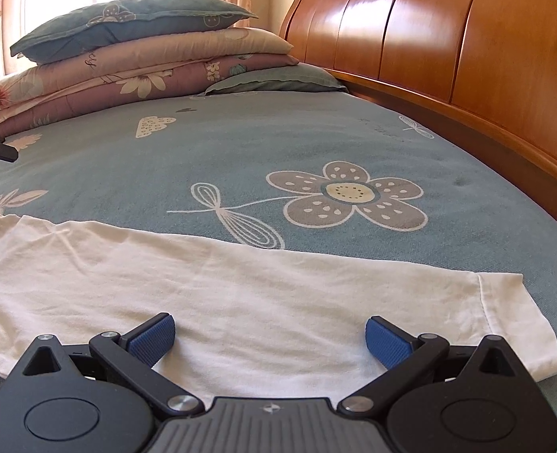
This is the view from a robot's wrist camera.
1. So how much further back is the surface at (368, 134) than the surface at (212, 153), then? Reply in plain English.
I'd say 9.0 cm.
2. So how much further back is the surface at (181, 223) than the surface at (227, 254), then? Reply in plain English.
I'd say 3.4 cm.
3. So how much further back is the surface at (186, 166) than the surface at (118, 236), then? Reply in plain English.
I'd say 11.1 cm.
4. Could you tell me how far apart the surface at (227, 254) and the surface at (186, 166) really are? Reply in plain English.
Best guess: 16.2 cm.
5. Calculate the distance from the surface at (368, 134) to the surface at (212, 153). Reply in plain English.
Straight line: 24.2 cm.
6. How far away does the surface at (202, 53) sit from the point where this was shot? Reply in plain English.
72.3 cm, roughly.
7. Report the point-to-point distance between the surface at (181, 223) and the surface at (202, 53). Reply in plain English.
Around 71.4 cm.
